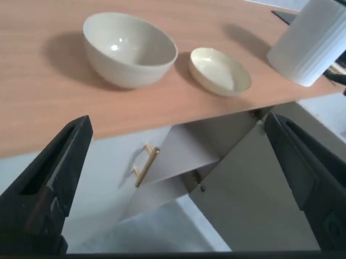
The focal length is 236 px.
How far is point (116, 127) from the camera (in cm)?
29.1
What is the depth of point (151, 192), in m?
0.984
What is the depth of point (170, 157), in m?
0.782
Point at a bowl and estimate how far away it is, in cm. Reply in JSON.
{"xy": [130, 49], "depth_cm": 41.6}
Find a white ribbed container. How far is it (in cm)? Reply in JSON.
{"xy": [317, 39], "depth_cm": 54.4}
